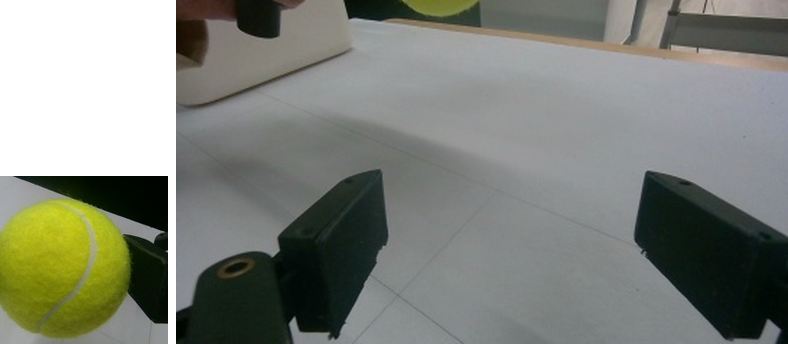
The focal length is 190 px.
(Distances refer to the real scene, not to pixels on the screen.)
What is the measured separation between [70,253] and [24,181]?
39.2 centimetres

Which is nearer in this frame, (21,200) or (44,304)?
(44,304)

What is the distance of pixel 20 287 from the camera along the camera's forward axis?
0.08 metres

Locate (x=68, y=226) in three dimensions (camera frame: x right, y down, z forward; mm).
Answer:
(-7, -14, 78)

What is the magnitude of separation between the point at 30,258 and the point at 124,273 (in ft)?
0.14

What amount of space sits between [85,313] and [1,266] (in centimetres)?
4.2

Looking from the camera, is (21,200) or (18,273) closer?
(18,273)

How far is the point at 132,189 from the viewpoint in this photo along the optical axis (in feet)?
2.87

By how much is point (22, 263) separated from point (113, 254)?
3.9 cm

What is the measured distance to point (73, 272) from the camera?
0.07 m

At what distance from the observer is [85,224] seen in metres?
0.08

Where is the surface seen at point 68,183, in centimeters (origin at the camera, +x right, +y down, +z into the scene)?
(-8.6, -40.7, 101.4)

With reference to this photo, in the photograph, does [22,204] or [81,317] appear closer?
[81,317]

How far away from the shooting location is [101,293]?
0.08 m

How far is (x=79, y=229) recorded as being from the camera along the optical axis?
79 mm

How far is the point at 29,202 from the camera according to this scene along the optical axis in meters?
0.36

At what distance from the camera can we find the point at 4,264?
0.08 metres

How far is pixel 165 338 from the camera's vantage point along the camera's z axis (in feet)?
0.82

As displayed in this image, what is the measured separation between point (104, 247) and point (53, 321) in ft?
0.12

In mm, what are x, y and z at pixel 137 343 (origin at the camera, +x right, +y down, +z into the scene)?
(60, 97, 233)
